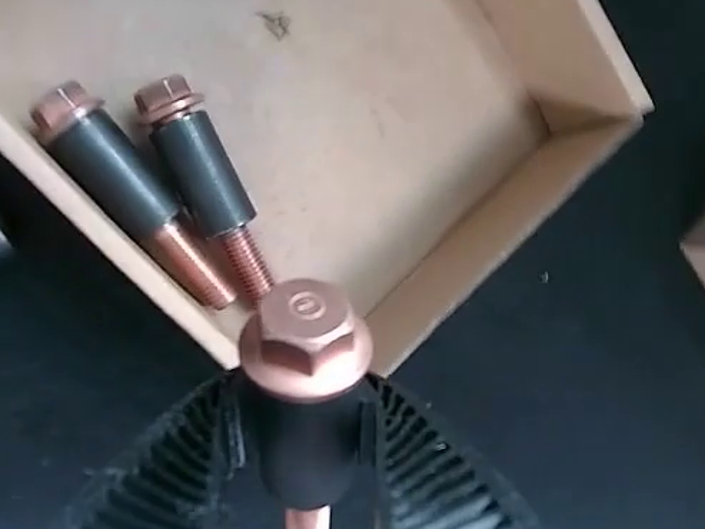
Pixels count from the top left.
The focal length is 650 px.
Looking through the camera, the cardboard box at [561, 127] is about 10.0 inches away.
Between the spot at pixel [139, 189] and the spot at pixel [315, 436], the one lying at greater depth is the spot at pixel [139, 189].
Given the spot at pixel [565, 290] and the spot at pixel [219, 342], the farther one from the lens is the spot at pixel [565, 290].
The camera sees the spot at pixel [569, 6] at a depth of 8.5 inches.
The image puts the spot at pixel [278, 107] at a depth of 8.5 inches.
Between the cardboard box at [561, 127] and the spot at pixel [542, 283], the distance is 2.5 inches.
